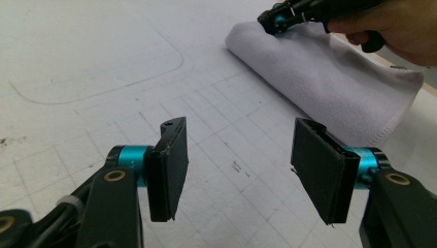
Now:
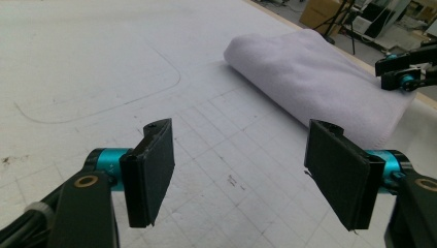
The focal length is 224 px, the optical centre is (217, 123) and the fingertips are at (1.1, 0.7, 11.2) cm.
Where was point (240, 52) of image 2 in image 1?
[241, 38]
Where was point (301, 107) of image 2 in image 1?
[301, 98]
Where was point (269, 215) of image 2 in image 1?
[274, 202]
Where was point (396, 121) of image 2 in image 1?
[399, 114]
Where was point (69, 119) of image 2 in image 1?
[68, 100]
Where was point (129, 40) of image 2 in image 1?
[129, 20]
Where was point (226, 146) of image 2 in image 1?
[230, 131]
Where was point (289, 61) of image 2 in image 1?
[291, 48]
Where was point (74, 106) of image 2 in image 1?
[73, 87]
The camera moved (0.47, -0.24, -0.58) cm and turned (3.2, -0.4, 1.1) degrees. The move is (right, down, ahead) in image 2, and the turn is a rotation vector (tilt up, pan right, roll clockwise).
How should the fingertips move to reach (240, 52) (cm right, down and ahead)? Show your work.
Match in image 1: (241, 38)
Lens distortion: small
Corrected for the turn = (241, 38) rotated by (-3.2, 0.4, -1.1) degrees = (241, 52)
Parallax in x = 241 − 240 = 1 px, too small to triangulate
Estimated depth ≈ 25.4 cm
Right of the camera = (x − centre x) × depth ÷ focal length = (240 − 217) × 25.4 ÷ 224 = 2.6 cm
Down from the camera = (y − centre y) × depth ÷ focal length = (52 − 123) × 25.4 ÷ 224 = -8.1 cm
From the fingertips = (right, down, depth) − fingertips = (2.6, -8.1, 25.4) − (1.1, 0.7, 11.2) = (1.5, -8.8, 14.2) cm
If I closed now, would that point be between the fingertips? no
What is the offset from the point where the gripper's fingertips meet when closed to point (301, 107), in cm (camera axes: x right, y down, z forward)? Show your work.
Match in image 1: (301, 98)
Lens distortion: small
Corrected for the turn = (301, 98) rotated by (-3.2, 0.4, -1.1) degrees = (302, 109)
Parallax in y = 109 − 107 = 2 px, too small to triangulate
Estimated depth ≈ 22.0 cm
Right of the camera = (x − centre x) × depth ÷ focal length = (301 − 217) × 22.0 ÷ 224 = 8.2 cm
Down from the camera = (y − centre y) × depth ÷ focal length = (107 − 123) × 22.0 ÷ 224 = -1.6 cm
From the fingertips = (right, down, depth) − fingertips = (8.2, -1.6, 22.0) − (1.1, 0.7, 11.2) = (7.1, -2.3, 10.8) cm
If I closed now, would that point be between the fingertips? no
